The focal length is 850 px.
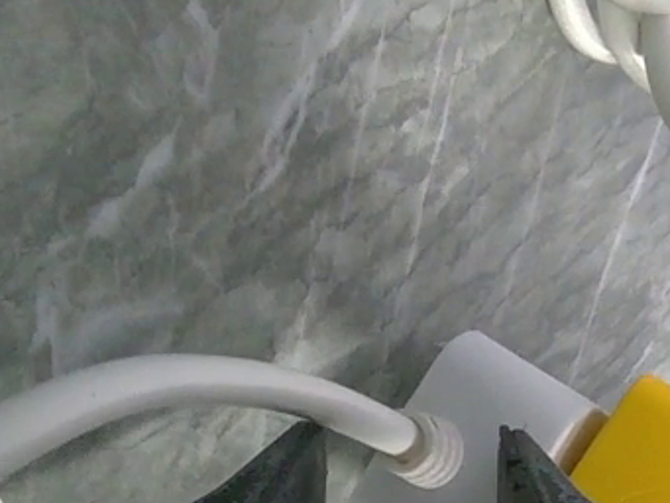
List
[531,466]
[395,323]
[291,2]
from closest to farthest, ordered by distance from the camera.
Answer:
[531,466], [291,2], [395,323]

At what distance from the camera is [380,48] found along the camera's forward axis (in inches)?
5.81

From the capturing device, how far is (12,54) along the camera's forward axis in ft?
0.377

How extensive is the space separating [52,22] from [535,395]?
0.313ft

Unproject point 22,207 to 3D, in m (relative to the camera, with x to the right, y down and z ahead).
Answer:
(-0.042, -0.006, 0.123)

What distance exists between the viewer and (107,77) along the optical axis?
0.123 meters

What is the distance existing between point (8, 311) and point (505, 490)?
77 millimetres

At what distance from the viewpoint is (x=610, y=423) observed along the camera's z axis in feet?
0.460

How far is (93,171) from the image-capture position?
12.7 centimetres

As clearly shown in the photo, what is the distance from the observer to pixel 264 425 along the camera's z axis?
16.8 centimetres

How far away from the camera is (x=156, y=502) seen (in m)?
0.159

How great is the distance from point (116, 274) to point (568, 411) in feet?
0.258

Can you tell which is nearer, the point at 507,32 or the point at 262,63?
the point at 262,63

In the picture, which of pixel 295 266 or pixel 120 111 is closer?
pixel 120 111

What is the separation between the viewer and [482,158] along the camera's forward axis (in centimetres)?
17.4

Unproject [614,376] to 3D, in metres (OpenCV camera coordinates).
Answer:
(0.085, 0.038, 0.248)

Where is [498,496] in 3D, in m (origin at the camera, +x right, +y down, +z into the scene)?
(0.027, 0.040, 0.134)

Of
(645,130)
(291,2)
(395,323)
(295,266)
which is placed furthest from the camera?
(645,130)

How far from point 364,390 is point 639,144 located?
0.302 ft

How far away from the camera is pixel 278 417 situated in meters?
0.169

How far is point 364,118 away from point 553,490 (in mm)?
75

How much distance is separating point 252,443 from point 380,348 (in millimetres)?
33
